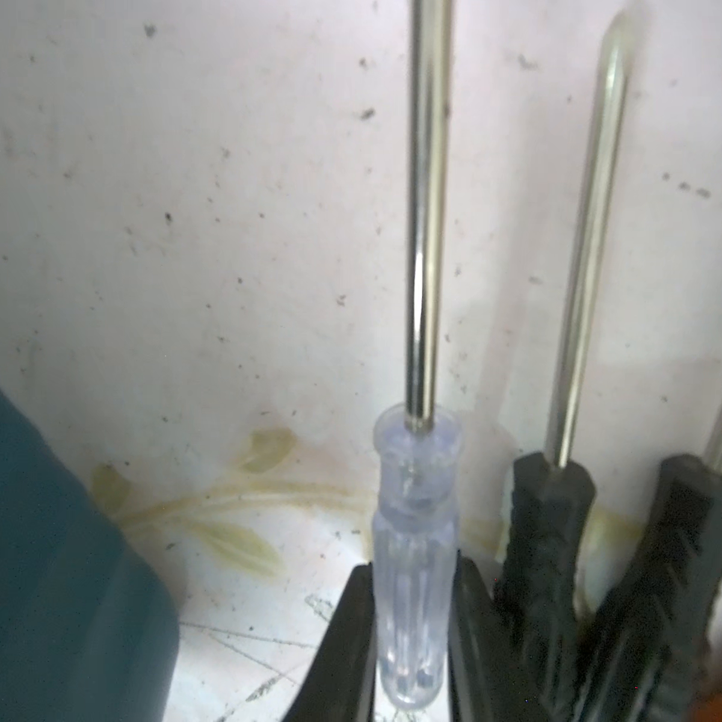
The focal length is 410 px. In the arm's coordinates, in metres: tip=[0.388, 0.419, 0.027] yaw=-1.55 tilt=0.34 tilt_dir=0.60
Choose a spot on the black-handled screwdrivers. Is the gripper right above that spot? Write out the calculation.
Black-handled screwdrivers: pixel (549, 531)
Going straight down, the gripper lands at: (409, 586)
Gap right in the picture ≈ 0.028 m
Gap up in the picture ≈ 0.020 m
Picture right, in the arm's axes = (cos(yaw), sin(yaw)) = (cos(-1.55), sin(-1.55)) = (0.021, -1.000)
Picture up, in the arm's axes = (-sin(yaw), cos(yaw)) = (1.000, 0.021)
Move = gap right × picture right + gap up × picture up = 0.028 × (0.021, -1.000) + 0.020 × (1.000, 0.021) = (0.021, -0.028) m
Goal = tip + move = (0.388, 0.419) + (0.021, -0.028) = (0.409, 0.391) m
Distance to move = √(0.021² + (-0.028)²) = 0.035 m
Lined up (within 0.02 m)? 0.035 ≥ 0.02, so no
